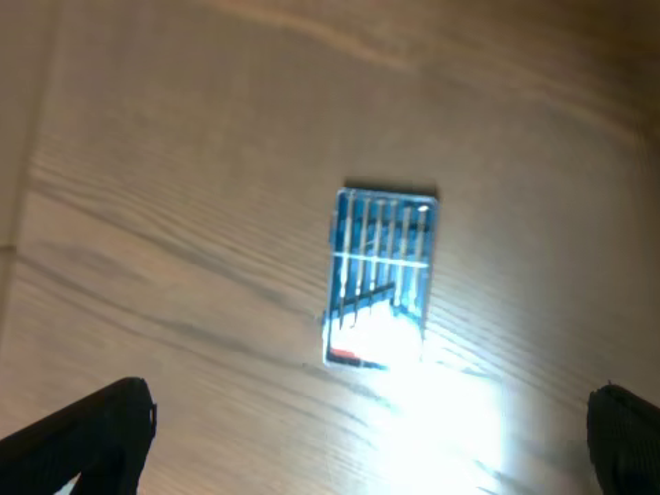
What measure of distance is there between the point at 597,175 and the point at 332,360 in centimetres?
22.9

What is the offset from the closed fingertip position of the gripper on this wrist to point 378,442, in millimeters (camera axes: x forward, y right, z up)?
(251, 30, -118)

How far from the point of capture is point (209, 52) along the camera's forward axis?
0.34 metres

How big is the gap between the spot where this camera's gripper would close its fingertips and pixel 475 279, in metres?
0.23

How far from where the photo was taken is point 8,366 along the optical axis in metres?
0.45

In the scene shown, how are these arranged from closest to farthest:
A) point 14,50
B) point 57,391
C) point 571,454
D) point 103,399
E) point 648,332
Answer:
point 103,399
point 648,332
point 571,454
point 14,50
point 57,391

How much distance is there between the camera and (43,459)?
70 mm

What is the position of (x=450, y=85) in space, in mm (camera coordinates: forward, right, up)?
(295, 82, 109)

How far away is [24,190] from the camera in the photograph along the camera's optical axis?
41.4 centimetres

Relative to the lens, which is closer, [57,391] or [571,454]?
[571,454]

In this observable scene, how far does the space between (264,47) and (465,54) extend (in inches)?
5.70

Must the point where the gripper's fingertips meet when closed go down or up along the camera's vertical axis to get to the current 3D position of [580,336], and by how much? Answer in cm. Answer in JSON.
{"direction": "down", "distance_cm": 2.7}

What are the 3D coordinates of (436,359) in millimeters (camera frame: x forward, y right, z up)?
(323, 79, -83)

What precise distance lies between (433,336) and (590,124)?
0.584 feet

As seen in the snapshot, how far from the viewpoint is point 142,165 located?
37.5cm

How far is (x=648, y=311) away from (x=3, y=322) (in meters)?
0.54

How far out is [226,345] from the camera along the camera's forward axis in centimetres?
37.4

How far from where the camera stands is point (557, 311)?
0.29 m

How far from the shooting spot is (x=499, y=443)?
0.32m

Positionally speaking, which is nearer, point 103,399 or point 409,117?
point 103,399

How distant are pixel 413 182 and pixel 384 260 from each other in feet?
0.19

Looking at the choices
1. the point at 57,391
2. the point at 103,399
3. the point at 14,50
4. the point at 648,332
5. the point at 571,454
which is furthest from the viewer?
the point at 57,391

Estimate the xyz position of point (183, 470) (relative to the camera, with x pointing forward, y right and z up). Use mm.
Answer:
(405, -128, -197)

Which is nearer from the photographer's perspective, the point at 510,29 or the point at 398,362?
the point at 510,29

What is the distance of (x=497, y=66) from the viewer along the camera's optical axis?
28.5 cm

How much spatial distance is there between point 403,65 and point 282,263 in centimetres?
16.9

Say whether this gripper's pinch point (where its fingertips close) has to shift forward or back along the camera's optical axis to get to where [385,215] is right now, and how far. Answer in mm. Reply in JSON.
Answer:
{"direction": "forward", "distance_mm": 218}
